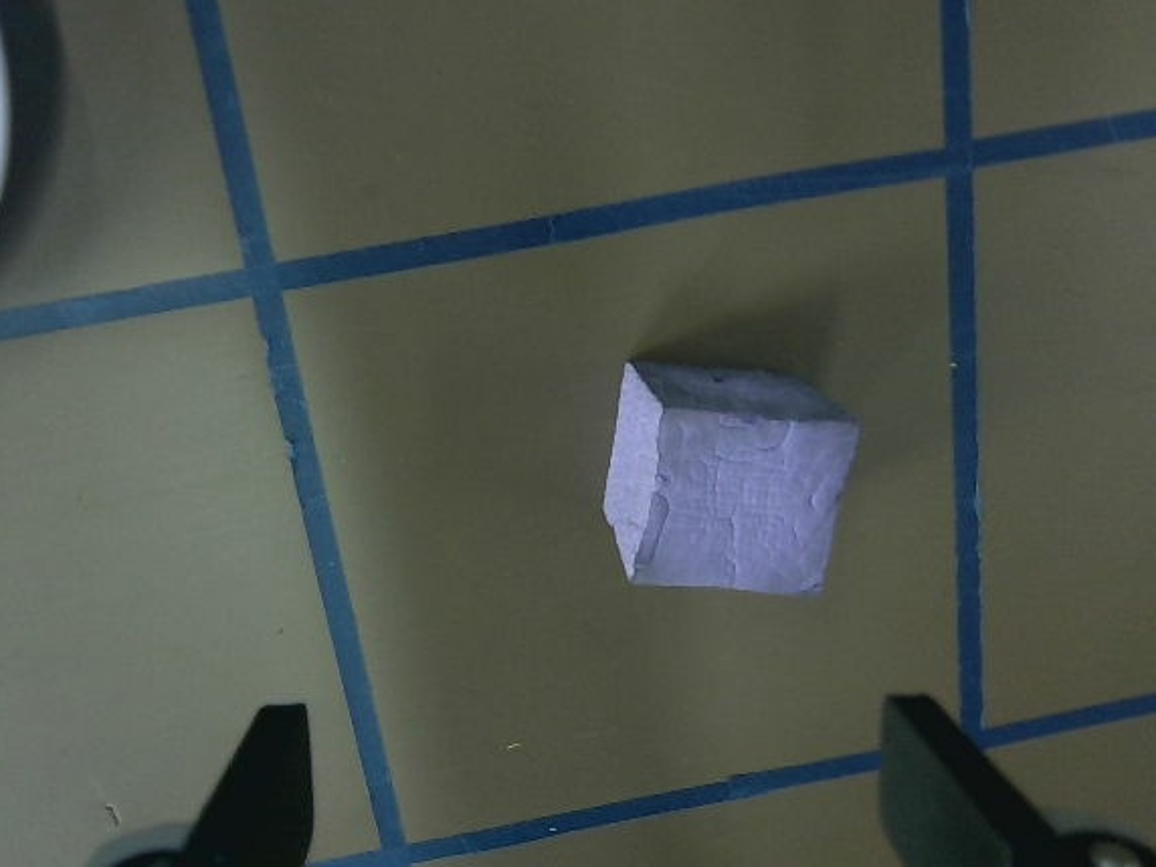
* **width (the purple block) (millimetres):** 81
* **range to the purple block (millimetres):** 298
